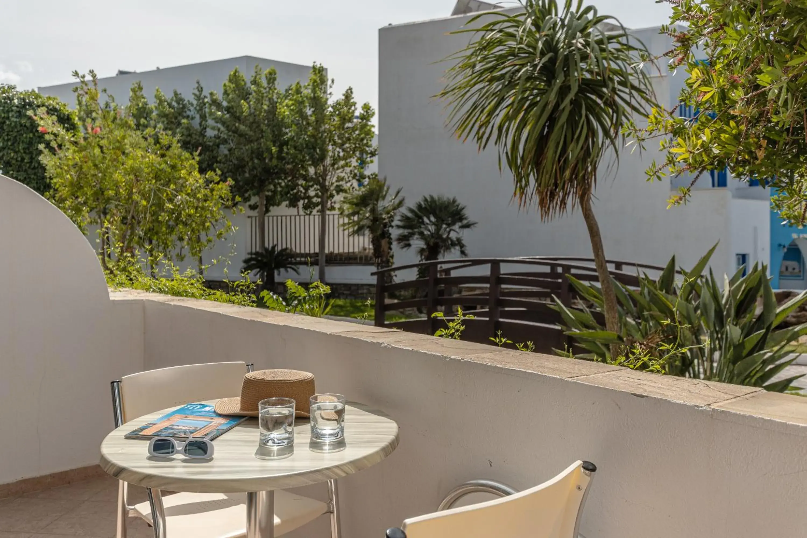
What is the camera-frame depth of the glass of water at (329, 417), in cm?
192.1
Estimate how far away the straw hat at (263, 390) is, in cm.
216.4
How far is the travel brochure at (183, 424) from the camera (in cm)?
209.0
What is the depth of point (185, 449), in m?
1.798
